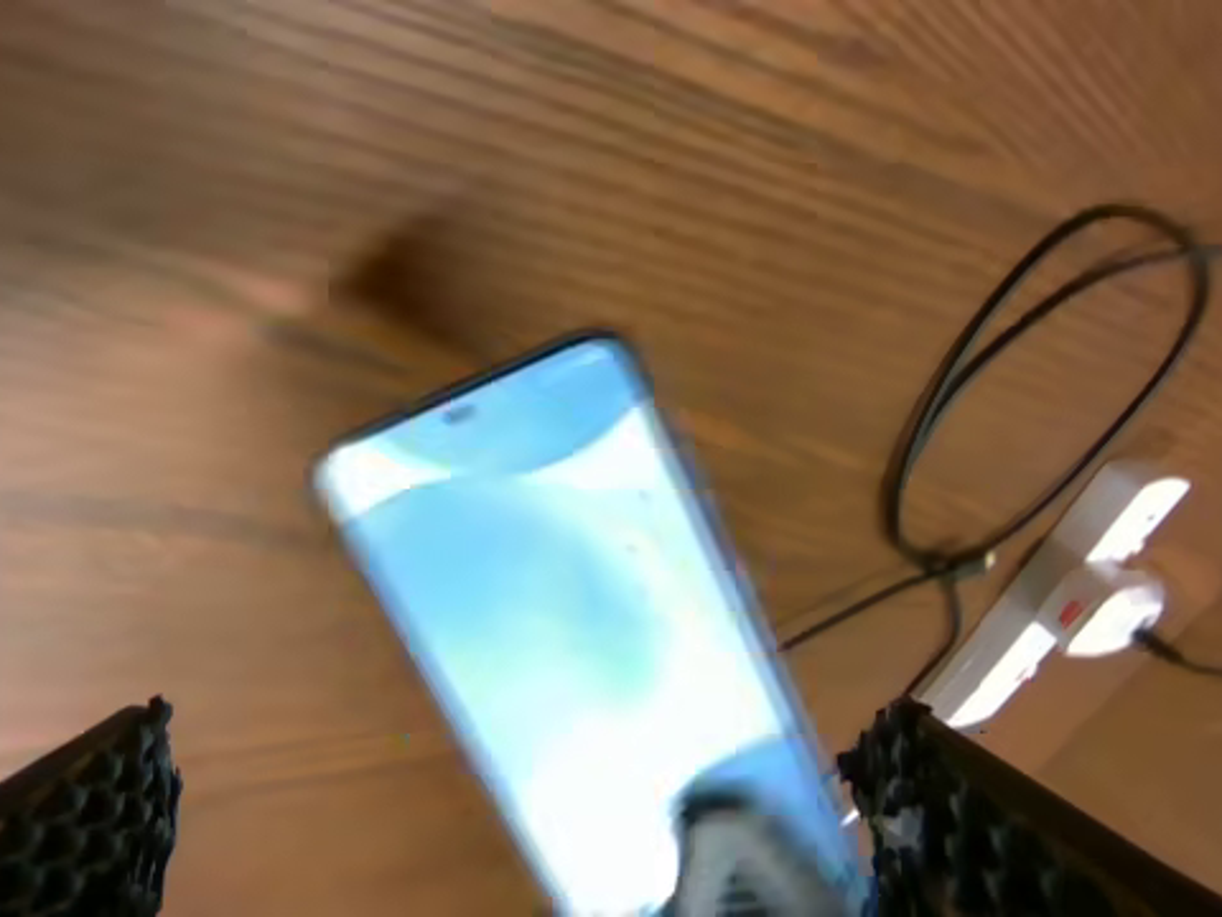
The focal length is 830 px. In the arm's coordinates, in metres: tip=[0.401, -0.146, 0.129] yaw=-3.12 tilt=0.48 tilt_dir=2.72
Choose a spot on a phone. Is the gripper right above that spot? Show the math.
Phone: at (518, 505)
Spot straight below the gripper: (238, 268)
Gap right in the image ≈ 0.037 m
Gap up in the image ≈ -0.028 m
Image right, in the arm's axes = (cos(yaw), sin(yaw)) = (cos(-3.12), sin(-3.12)) = (-1.000, -0.022)
Image up, in the arm's axes = (-sin(yaw), cos(yaw)) = (0.022, -1.000)
Move = gap right * image right + gap up * image up = 0.037 * (-1.000, -0.022) + (-0.028) * (0.022, -1.000) = (-0.038, 0.027) m
New position = tip + move = (0.401, -0.146) + (-0.038, 0.027) = (0.363, -0.119) m
Length of the move = sqrt((-0.038)^2 + 0.027^2) = 0.047 m
Lined up (within 0.02 m)? 0.047 >= 0.02, so no
